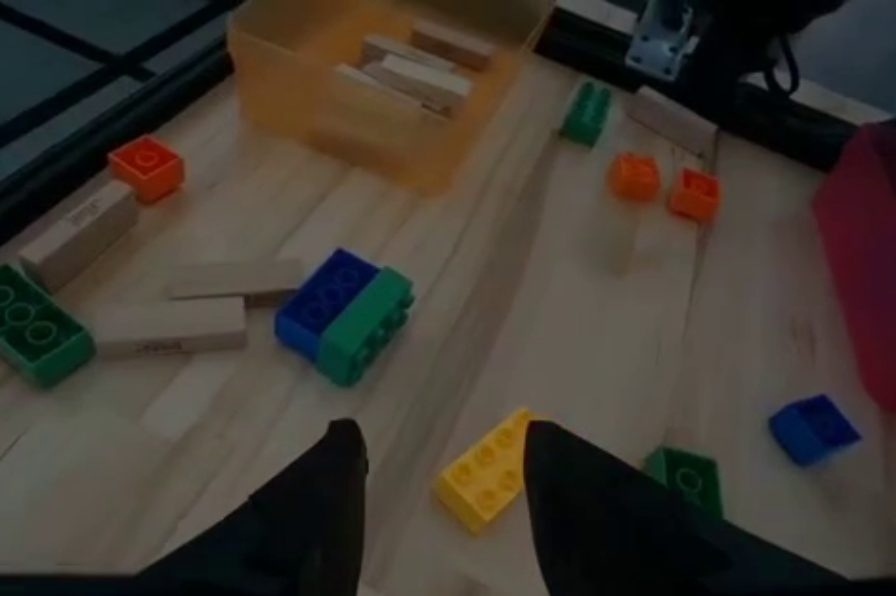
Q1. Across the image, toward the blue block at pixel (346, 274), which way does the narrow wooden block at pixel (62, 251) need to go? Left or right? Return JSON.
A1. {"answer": "right"}

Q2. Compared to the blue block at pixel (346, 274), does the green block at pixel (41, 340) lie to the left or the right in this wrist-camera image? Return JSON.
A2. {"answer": "left"}

